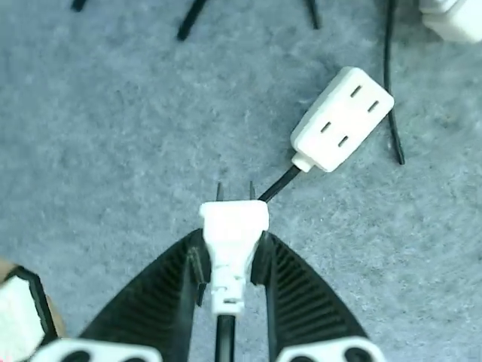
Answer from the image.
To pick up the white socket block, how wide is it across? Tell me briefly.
The white socket block measures 31 mm across.
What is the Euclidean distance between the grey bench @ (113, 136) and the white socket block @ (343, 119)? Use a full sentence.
The direct distance between the grey bench and the white socket block works out to 126 mm.
